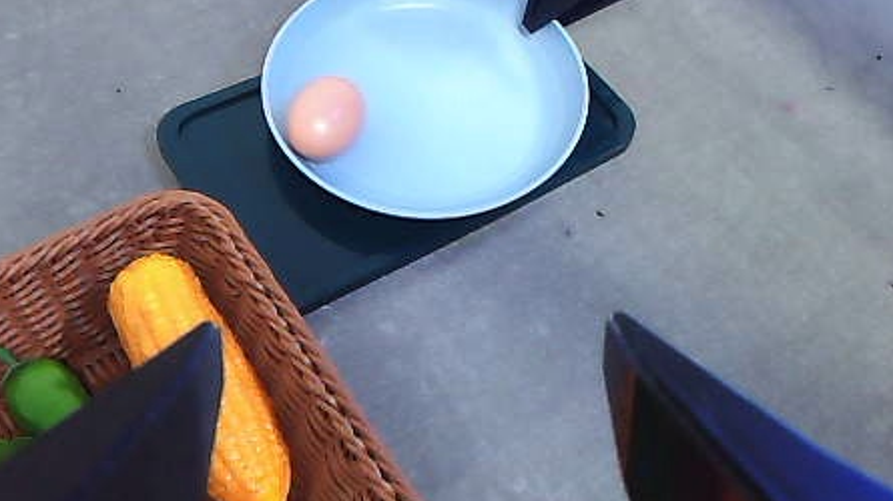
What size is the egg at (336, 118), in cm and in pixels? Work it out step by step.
Actual size ≈ 4.5 cm
Endpoints: (287, 118), (364, 118)
Apparent size = 364 − 287 = 77 px
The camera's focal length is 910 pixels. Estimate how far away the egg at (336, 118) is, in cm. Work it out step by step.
Depth = focal length × actual size ÷ apparent size = 910 × 4.5 ÷ 77 = 53.2 cm
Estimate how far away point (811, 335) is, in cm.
50.4
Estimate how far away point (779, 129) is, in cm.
60.2
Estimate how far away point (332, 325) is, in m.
0.49
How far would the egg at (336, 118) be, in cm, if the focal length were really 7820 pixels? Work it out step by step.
Depth = focal length × actual size ÷ apparent size = 7820 × 4.5 ÷ 77 = 457.0 cm
